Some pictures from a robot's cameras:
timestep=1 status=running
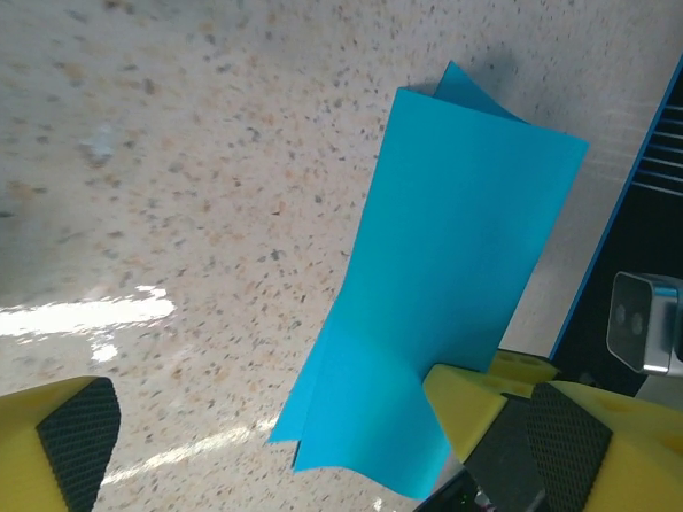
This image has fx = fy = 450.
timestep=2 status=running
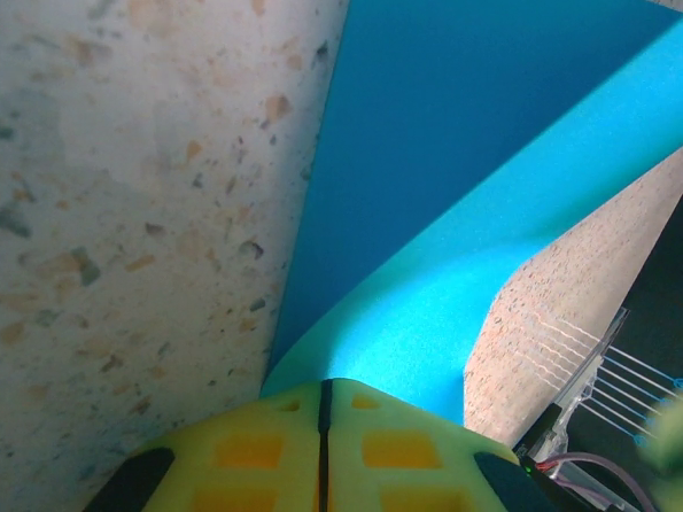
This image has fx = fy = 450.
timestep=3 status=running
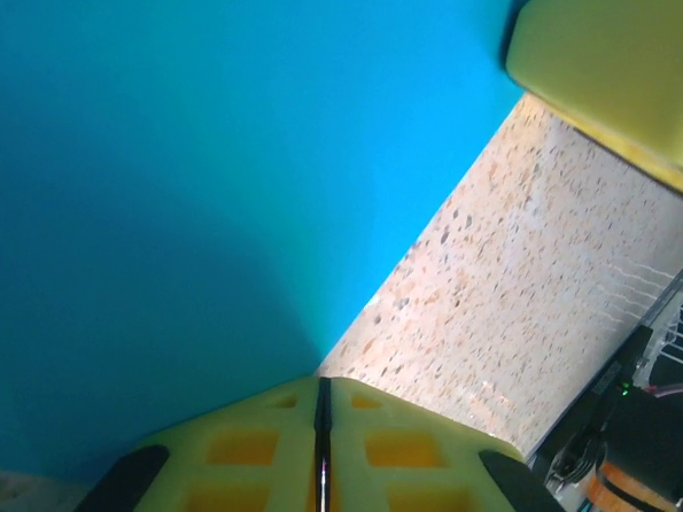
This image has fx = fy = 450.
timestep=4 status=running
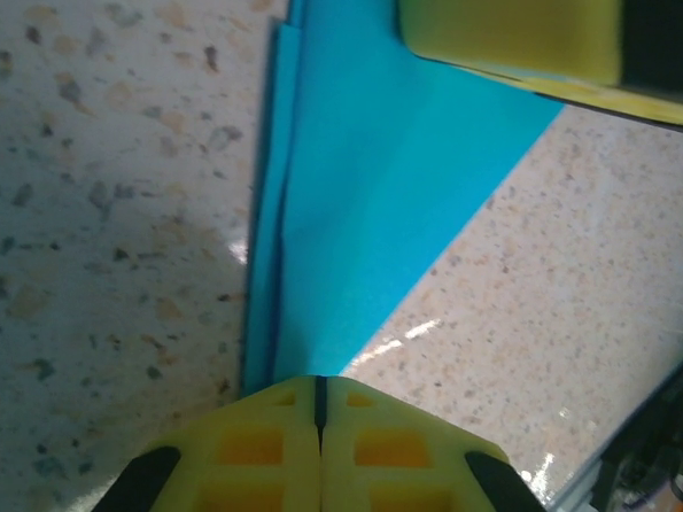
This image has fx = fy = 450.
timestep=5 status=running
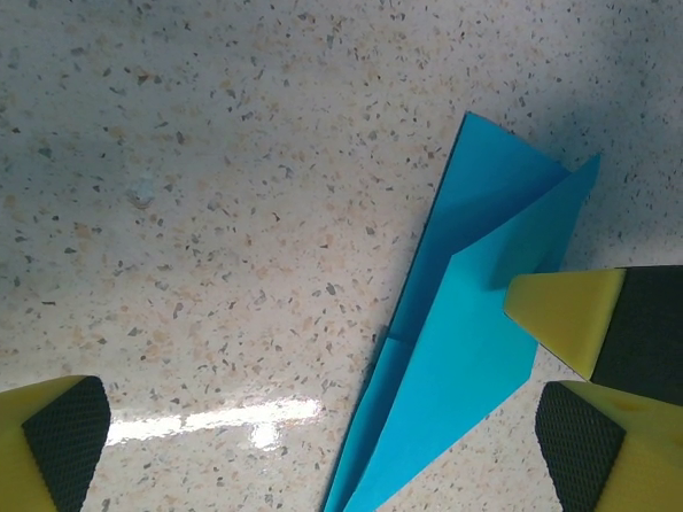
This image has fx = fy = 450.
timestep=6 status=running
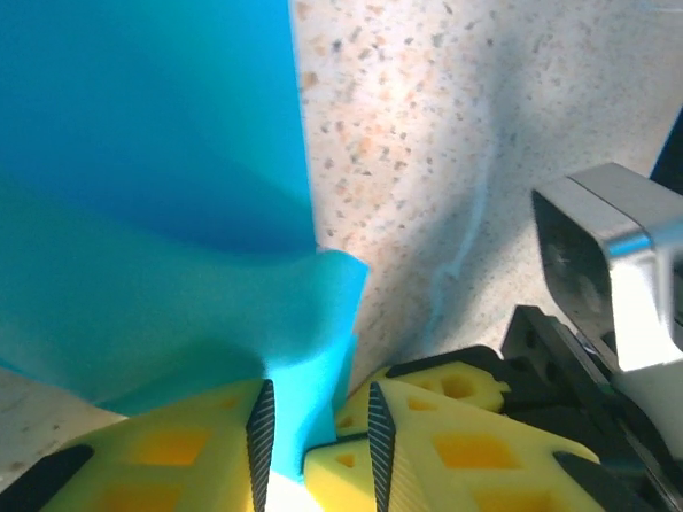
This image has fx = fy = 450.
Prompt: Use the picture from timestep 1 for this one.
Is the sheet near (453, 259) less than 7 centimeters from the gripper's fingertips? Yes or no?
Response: No.

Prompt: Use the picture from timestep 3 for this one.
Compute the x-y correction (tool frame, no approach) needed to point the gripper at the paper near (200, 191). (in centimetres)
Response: 1.6 centimeters left, 5.2 centimeters up.

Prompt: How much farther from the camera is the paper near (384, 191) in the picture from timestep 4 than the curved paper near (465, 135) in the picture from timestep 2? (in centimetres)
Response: 3.7 centimeters.

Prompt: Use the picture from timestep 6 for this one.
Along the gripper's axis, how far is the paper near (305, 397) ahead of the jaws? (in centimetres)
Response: ~2.0 centimeters.

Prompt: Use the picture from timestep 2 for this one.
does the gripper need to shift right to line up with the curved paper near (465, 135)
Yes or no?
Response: Yes.

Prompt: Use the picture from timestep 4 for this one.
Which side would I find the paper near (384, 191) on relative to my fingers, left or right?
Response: Right.

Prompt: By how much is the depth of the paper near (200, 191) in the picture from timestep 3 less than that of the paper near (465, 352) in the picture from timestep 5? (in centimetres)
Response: 12.9 centimeters.

